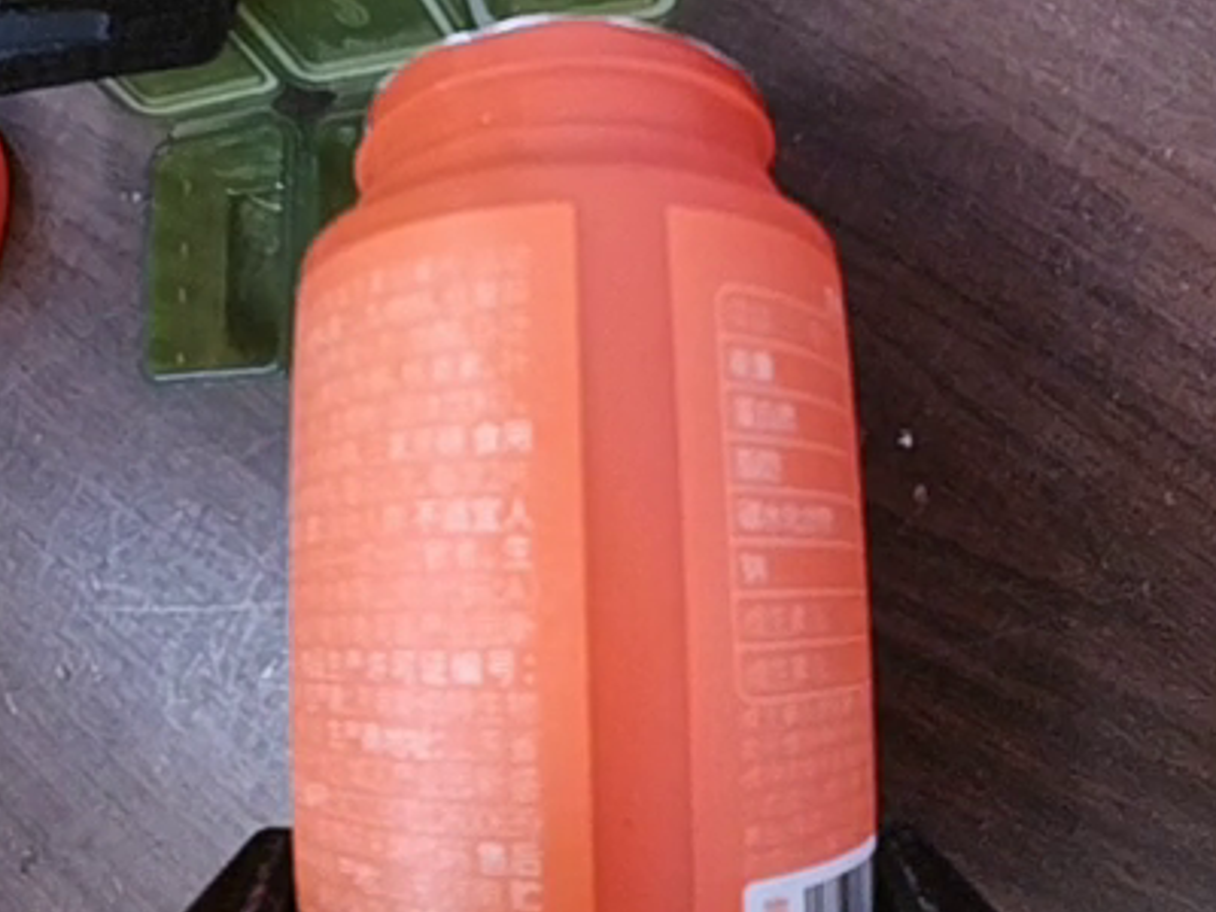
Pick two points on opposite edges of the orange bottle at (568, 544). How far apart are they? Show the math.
Actual size: about 4.6 cm
Endpoints: (293, 544), (861, 544)
Size in the image = 861 - 293 = 568 px
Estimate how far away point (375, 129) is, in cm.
9.5
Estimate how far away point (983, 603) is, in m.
0.132
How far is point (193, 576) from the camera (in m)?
0.164
